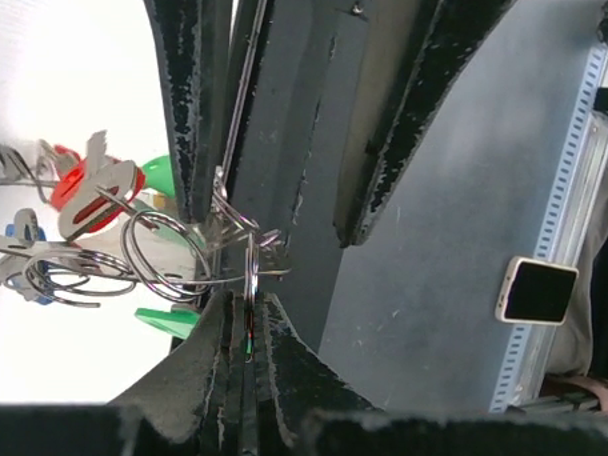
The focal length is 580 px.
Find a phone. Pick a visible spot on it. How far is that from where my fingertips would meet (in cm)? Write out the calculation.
Where the fingertips would meet: at (250, 305), depth ≈ 14.9 cm
Phone: at (538, 284), depth ≈ 71.4 cm
Forward = object depth - fingertip depth = 71.4 - 14.9 = 56.5 cm
Right of the fingertips ≈ 35.0 cm
Down from the fingertips ≈ 4.5 cm
Distance = √(forward² + right² + down²) = √(56.5² + 35.0² + 4.5²) = 66.6 cm
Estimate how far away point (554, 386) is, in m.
0.879
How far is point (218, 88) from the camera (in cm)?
9.5
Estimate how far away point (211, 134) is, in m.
0.097
